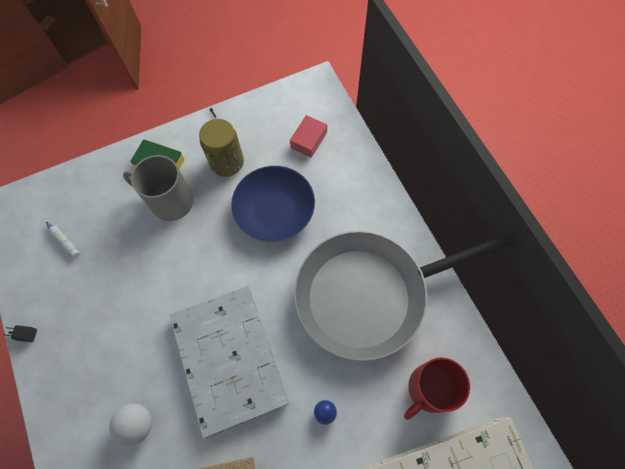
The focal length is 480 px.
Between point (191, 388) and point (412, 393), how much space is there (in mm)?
378

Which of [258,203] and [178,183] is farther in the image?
[258,203]

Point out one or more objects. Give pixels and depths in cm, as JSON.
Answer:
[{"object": "plug", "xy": [23, 333], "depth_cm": 86.1}, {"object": "mug", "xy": [158, 182], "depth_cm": 97.3}, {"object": "pan", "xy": [368, 292], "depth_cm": 90.1}, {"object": "jar", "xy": [221, 147], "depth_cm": 89.8}]

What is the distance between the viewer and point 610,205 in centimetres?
174.0

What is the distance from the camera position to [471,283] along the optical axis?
111.1cm

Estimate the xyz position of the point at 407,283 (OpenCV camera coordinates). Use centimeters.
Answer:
(18.0, 9.2, 90.1)

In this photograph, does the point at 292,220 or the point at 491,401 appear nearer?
the point at 491,401

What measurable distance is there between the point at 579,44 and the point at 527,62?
247 mm

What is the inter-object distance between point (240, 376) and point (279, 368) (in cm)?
7.4

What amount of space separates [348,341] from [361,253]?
172mm

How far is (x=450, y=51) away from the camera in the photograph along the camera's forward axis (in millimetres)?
2008

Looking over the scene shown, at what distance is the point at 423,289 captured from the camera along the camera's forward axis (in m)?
0.862

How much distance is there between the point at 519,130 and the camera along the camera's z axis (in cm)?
186.3

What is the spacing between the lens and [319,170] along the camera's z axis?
3.292ft

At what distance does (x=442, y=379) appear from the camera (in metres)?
0.842

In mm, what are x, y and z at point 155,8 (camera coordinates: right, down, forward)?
(-703, -1010, 2124)

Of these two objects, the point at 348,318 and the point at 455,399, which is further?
the point at 348,318

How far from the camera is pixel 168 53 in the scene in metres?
2.029
